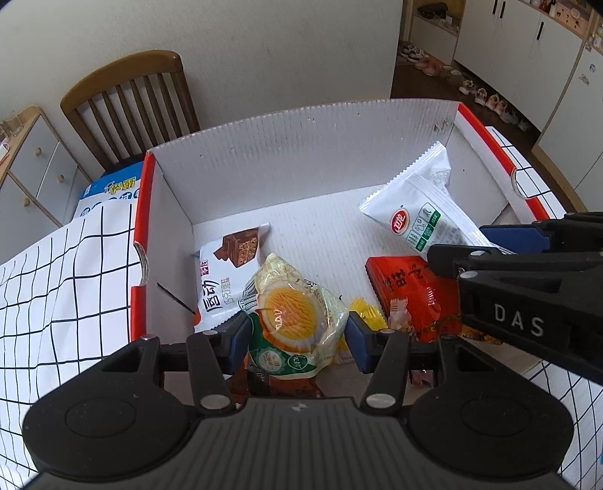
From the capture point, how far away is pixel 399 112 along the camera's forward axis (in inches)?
8.23

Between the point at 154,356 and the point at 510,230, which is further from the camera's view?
the point at 510,230

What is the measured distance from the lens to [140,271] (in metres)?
0.259

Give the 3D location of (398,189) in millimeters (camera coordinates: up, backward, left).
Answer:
(40, -171, -64)

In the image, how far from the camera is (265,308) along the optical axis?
134 millimetres

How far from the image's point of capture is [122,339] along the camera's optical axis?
22.5 cm

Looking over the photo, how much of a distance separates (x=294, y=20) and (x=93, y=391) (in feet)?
3.207

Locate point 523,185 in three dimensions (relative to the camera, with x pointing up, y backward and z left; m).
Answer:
(0.092, -0.290, -0.312)

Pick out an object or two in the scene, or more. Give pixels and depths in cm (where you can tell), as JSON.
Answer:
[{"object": "orange circle", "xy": [292, 313], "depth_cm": 13.2}, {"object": "red packet", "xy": [411, 290], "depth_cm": 18.5}, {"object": "small yellow wrapper", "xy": [368, 313]}]

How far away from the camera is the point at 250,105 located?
90.3 cm

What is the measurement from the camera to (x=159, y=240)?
0.181 metres

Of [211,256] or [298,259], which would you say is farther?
[298,259]

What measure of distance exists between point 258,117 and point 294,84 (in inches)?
33.56

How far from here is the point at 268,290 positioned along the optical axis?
0.138 m

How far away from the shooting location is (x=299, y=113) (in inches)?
7.73

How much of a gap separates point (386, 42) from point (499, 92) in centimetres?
136.3

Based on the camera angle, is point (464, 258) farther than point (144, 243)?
No

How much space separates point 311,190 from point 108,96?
0.832 meters
